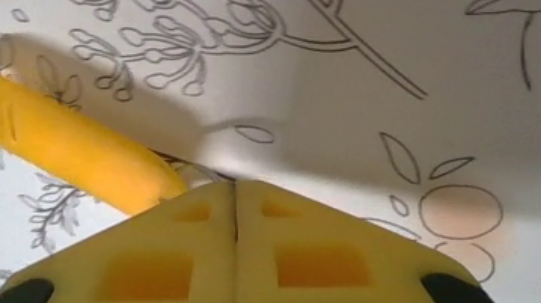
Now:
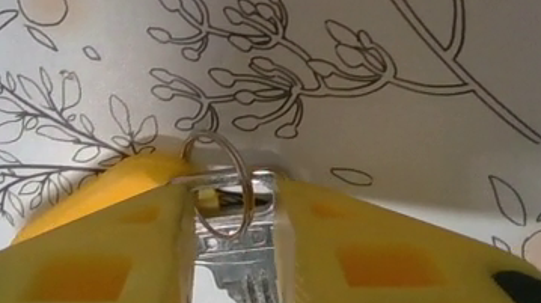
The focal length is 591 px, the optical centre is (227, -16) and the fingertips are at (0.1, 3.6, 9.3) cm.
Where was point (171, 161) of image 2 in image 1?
[97, 120]
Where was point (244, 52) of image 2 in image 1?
[149, 11]
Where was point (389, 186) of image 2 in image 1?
[289, 143]
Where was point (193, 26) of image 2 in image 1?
out of view
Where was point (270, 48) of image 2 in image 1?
[171, 8]
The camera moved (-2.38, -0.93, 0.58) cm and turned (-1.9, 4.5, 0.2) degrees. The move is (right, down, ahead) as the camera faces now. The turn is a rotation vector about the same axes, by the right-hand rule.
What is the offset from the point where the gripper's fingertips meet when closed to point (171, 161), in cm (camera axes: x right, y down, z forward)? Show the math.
Match in image 1: (97, 120)
Lens distortion: small
Without the rotation = (97, 120) rotated by (1.9, -4.5, -0.2) degrees = (49, 103)
Parallax in x = 49 − 171 = -122 px
Pixels from centre = 49 − 227 = -178 px
Depth = (focal length × move right − pixels from centre × move ahead) / parallax = (591 × (-2.38) − (-178) × 0.58) / (-122) = (-1406.58 − (-103.24)) / (-122) = -1303.34 / (-122) = 10.7 cm
Right of the camera = (x − centre x) × depth / focal length = (171 − 227) × 10.7 / 591 = -1.0 cm
Down from the camera = (y − centre y) × depth / focal length = (161 − (-16)) × 10.7 / 591 = 3.2 cm
From the fingertips = (right, down, depth) − fingertips = (-1.0, 3.2, 10.7) − (0.1, 3.6, 9.3) = (-1.1, -0.4, 1.4) cm
Between the fingers? maybe
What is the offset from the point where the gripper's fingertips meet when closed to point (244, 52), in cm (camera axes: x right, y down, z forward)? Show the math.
Match in image 1: (149, 11)
Lens distortion: small
Without the rotation = (149, 11) rotated by (1.9, -4.5, -0.2) degrees = (101, -8)
Parallax in x = 101 − 244 = -143 px
Pixels from centre = 101 − 227 = -126 px
Depth = (focal length × move right − pixels from centre × move ahead) / parallax = (591 × (-2.38) − (-126) × 0.58) / (-143) = (-1406.58 − (-73.08)) / (-143) = -1333.5 / (-143) = 9.3 cm
Right of the camera = (x − centre x) × depth / focal length = (244 − 227) × 9.3 / 591 = 0.3 cm
Down from the camera = (y − centre y) × depth / focal length = (52 − (-16)) × 9.3 / 591 = 1.1 cm
From the fingertips = (right, down, depth) − fingertips = (0.3, 1.1, 9.3) − (0.1, 3.6, 9.3) = (0.2, -2.5, 0.0) cm
Between the fingers? no
